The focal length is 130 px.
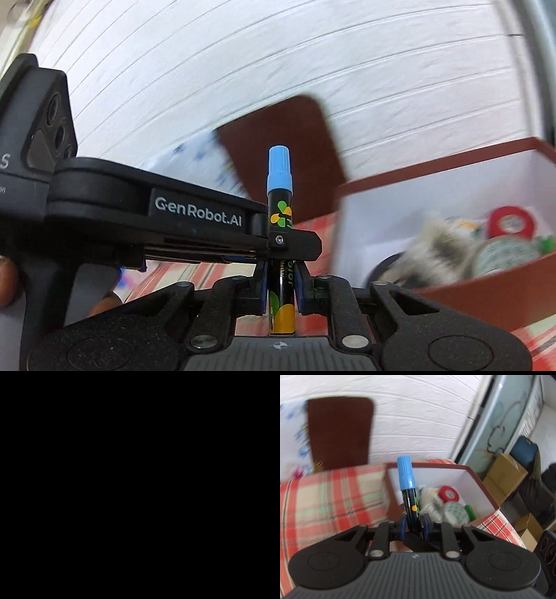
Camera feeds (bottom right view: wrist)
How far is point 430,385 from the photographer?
0.37 meters

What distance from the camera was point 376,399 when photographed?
0.33 m

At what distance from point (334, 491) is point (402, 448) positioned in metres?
0.33

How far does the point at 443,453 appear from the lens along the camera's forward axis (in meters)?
0.69

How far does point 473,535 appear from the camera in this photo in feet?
0.24

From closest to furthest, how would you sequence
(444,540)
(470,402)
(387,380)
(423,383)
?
(444,540), (387,380), (423,383), (470,402)

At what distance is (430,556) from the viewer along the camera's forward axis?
59 mm

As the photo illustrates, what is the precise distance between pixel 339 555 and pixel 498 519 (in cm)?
52.9

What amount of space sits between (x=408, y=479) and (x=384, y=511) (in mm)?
214

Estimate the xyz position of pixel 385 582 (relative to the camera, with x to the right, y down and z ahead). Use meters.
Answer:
(-0.012, 0.040, 0.042)

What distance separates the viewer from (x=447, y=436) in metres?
0.62

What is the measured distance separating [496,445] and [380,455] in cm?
103.5

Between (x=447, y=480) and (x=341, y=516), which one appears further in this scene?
(x=447, y=480)

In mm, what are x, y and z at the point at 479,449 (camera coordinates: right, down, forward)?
(479, -276, 841)

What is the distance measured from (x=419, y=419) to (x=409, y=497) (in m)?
0.43

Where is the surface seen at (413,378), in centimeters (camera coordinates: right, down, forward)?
(-0.4, -36.9, 32.1)

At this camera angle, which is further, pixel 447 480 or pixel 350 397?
pixel 447 480

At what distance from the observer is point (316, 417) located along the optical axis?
0.24m

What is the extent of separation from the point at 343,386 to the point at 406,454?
39.1cm

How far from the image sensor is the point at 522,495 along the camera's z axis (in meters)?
1.19

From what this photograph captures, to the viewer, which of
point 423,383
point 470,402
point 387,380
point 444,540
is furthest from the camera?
point 470,402

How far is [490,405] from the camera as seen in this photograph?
54.1cm

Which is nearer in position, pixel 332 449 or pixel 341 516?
pixel 341 516
